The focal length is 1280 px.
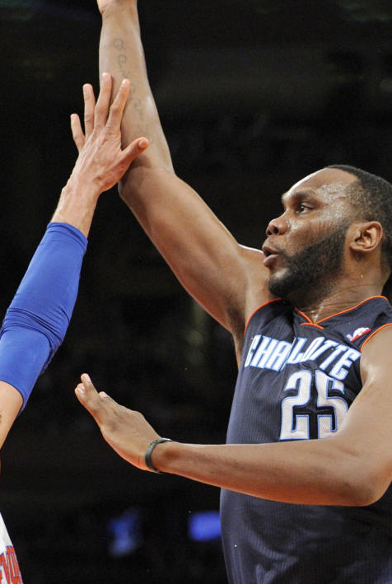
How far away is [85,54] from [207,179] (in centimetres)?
259

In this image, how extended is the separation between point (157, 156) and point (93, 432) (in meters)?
13.0

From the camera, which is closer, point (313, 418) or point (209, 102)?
point (313, 418)

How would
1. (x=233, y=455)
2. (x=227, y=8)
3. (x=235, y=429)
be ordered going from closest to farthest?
(x=233, y=455)
(x=235, y=429)
(x=227, y=8)

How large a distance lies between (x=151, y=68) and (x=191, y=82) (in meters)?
1.84

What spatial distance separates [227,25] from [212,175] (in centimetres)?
222

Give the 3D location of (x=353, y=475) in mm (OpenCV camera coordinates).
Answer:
(343, 399, 2765)

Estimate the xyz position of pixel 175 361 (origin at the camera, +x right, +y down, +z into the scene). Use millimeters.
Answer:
(-302, 999, 18442)

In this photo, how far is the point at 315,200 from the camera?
3562mm

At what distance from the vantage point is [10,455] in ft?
55.2

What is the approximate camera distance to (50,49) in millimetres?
18589

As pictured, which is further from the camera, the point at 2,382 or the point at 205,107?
the point at 205,107

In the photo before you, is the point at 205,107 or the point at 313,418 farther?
the point at 205,107

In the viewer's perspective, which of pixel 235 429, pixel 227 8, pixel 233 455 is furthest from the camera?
pixel 227 8

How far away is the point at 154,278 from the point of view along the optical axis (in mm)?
20701

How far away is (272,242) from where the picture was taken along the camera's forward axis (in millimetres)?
3545

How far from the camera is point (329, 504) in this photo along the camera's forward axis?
281cm

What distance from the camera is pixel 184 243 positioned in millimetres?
3811

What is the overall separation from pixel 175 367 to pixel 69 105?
4793mm

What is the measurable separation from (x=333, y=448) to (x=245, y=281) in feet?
3.38

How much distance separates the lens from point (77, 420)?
1700 centimetres

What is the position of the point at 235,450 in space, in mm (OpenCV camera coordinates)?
(88, 353, 2828)

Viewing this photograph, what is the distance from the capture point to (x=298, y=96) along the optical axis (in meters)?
21.5
